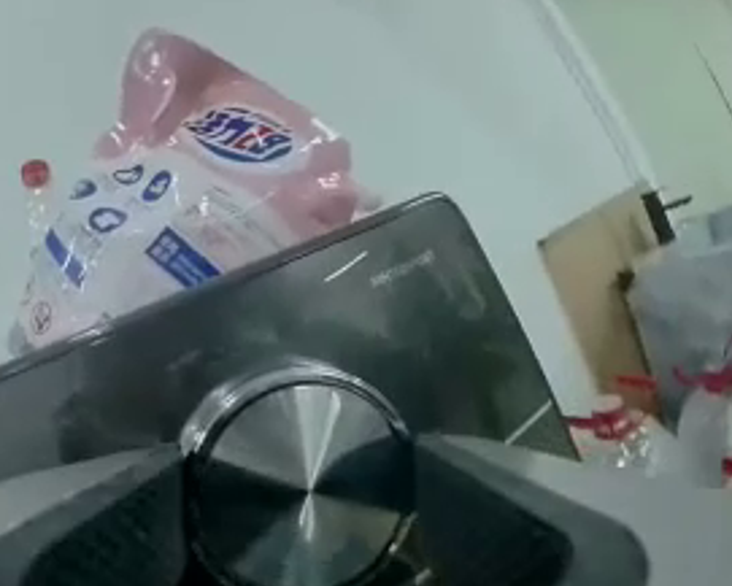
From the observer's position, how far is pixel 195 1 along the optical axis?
85.5 cm

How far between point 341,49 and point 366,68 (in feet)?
0.28

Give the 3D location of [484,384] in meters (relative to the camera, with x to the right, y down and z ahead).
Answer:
(0.043, 0.033, 0.148)

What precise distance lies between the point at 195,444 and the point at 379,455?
0.146ft

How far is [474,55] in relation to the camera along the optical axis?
116.6cm

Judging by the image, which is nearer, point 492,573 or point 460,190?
point 492,573

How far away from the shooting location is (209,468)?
86mm

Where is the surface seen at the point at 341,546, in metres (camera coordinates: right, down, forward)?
(-0.004, 0.064, 0.095)

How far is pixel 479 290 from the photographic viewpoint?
6.04 inches

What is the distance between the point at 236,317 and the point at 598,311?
1341 mm

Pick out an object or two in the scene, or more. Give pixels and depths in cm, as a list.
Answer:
- pink detergent bag (212,168): 21.8 cm
- dial (295,471): 9.2 cm

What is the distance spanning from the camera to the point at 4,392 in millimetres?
86

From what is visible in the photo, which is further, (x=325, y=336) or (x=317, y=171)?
(x=317, y=171)

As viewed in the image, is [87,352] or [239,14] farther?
[239,14]

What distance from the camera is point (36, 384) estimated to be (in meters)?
0.09

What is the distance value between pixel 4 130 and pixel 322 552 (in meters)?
1.08

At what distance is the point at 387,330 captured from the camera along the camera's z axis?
134 millimetres

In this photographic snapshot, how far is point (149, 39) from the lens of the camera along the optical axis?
0.21 m
